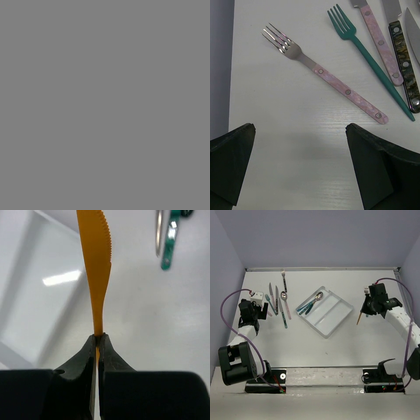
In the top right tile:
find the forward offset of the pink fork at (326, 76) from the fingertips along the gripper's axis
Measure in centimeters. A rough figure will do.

About 9 cm along the axis.

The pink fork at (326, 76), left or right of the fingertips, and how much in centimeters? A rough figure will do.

Should be 3 cm to the right.

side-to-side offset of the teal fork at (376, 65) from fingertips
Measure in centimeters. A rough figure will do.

For the teal fork at (376, 65): 9 cm to the right.

